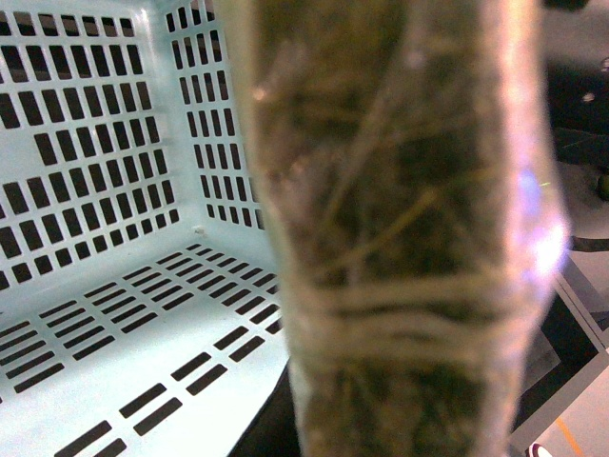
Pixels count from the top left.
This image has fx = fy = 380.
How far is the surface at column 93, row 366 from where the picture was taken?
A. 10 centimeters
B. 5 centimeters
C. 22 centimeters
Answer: C. 22 centimeters
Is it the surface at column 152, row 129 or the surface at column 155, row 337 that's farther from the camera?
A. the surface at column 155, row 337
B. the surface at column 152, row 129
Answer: B. the surface at column 152, row 129
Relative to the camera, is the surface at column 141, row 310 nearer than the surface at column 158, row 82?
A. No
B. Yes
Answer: B. Yes
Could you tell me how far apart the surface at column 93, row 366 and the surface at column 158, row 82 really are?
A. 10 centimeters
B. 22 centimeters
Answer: B. 22 centimeters
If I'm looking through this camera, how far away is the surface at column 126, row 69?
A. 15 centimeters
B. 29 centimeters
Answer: B. 29 centimeters
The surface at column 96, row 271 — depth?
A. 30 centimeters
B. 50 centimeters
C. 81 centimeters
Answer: A. 30 centimeters
